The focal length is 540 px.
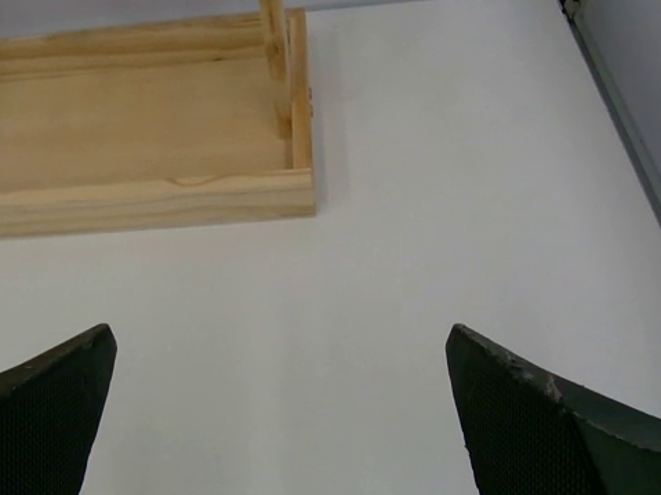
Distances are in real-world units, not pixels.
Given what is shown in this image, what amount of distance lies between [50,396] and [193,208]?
38.1 cm

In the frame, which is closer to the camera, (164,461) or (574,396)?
(574,396)

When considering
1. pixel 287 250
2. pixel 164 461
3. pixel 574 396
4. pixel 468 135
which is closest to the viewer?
pixel 574 396

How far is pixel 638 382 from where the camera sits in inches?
16.28

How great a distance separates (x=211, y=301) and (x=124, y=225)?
11.6 cm

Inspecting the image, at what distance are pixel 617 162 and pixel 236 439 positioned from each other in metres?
0.423

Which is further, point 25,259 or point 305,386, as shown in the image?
point 25,259

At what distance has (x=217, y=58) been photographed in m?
0.605

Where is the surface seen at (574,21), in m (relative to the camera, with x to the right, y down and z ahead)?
(0.286, -0.266, 0.659)

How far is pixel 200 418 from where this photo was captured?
405 mm

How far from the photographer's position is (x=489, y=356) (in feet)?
0.407

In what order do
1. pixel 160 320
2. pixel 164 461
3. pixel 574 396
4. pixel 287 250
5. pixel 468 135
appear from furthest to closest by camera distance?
pixel 468 135 > pixel 287 250 > pixel 160 320 > pixel 164 461 > pixel 574 396

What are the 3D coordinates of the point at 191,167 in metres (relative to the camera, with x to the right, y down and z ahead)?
(-0.138, -0.079, 0.529)

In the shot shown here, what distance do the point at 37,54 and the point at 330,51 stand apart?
1.076 feet

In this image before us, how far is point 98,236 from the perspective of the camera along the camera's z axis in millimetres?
494

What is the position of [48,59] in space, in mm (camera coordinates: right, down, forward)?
(-317, -212, 588)

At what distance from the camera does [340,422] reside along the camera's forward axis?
40.2 cm

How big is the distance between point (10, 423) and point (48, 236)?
460mm

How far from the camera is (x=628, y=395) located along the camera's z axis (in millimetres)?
409

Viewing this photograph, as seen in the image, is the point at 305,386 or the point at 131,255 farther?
the point at 131,255

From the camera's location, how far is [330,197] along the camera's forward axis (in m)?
0.509

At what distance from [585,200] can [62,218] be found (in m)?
0.473

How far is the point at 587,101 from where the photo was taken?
0.565 metres
